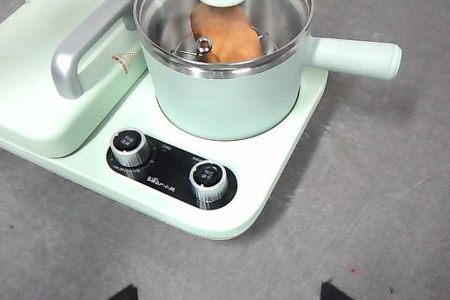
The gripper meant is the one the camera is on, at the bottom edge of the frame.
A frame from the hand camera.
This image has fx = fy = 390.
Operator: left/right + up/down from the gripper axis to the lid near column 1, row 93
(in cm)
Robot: 22.0 cm to the left, 3.3 cm up.
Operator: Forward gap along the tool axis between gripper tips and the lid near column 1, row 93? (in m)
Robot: About 0.290 m.
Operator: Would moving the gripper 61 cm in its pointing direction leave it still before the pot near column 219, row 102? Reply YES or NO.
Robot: NO.
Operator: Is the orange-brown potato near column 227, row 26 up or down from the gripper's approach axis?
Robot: Up.
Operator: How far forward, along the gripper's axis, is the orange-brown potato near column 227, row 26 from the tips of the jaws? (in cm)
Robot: About 27.7 cm.
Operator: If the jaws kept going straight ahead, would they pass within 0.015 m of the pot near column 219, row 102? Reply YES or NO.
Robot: NO.
